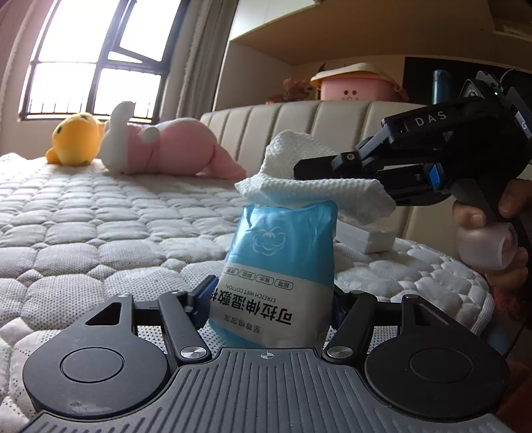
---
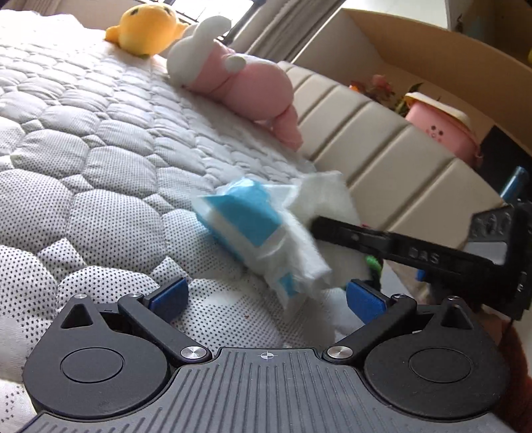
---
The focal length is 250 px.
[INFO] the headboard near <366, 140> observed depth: 71.7 cm.
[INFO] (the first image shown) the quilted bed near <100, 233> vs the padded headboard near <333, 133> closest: The quilted bed.
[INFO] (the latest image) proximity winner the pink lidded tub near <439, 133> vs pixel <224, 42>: The pink lidded tub near <439, 133>.
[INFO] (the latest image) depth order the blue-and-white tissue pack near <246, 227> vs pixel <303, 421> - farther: The blue-and-white tissue pack near <246, 227>.
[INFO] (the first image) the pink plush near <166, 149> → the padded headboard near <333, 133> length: 51.0 cm.
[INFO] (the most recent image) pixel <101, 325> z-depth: 6.1 cm.
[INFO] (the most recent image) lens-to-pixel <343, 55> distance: 125.2 cm.
